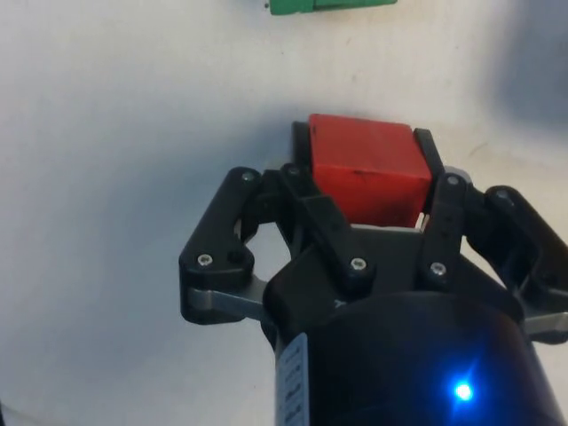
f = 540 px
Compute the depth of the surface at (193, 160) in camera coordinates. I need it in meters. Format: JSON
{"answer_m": 0.307}
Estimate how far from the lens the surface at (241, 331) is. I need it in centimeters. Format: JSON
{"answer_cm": 38.8}
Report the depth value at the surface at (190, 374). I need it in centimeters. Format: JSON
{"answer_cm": 41.4}
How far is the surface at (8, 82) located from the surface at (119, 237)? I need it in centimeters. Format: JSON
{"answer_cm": 10.7}
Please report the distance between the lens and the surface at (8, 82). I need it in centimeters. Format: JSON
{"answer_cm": 28.0}
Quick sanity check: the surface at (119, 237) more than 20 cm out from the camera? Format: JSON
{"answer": true}
